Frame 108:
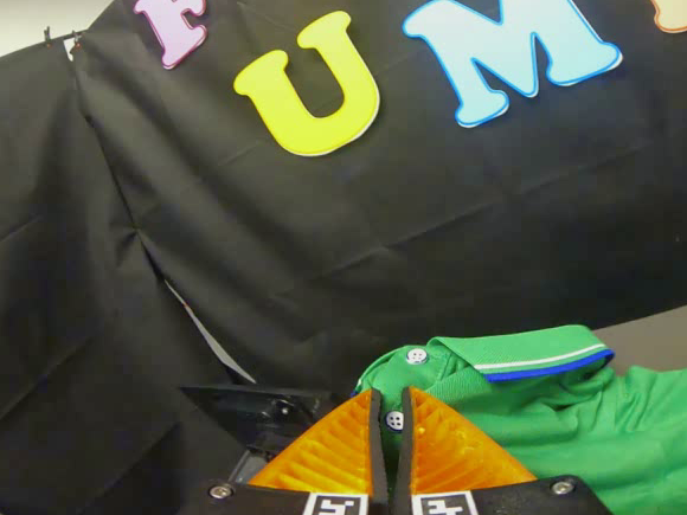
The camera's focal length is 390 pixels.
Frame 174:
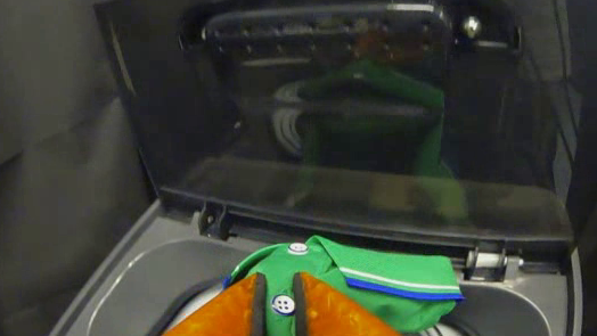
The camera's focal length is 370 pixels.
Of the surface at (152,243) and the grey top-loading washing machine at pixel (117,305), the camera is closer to the grey top-loading washing machine at pixel (117,305).
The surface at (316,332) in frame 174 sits 11.0 centimeters from the camera.
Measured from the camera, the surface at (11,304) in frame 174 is 55.3 centimeters away.
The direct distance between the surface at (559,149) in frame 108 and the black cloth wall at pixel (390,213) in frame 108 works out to 38.9 centimeters.
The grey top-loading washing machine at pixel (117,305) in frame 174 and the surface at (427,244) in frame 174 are 28.3 centimeters apart.
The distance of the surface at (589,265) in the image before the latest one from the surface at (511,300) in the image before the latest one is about 19.9 centimeters.
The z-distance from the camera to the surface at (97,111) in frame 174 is 65.6 centimeters.
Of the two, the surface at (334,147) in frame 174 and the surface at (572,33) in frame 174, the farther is the surface at (334,147) in frame 174.
